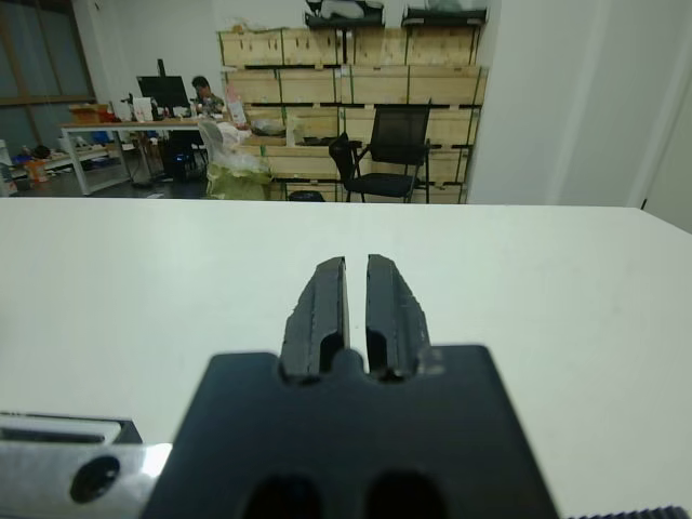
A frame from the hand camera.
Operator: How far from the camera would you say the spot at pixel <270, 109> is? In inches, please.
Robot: Around 125.3 inches
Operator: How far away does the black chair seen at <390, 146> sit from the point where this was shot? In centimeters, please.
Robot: Around 257.7 centimeters
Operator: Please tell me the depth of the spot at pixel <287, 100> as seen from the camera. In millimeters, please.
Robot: Around 3114 millimeters
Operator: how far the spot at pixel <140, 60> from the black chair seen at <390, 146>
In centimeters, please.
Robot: Around 371.1 centimeters
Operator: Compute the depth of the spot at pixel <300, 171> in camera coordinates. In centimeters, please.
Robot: Around 289.5 centimeters
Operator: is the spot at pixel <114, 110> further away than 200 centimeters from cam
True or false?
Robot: True
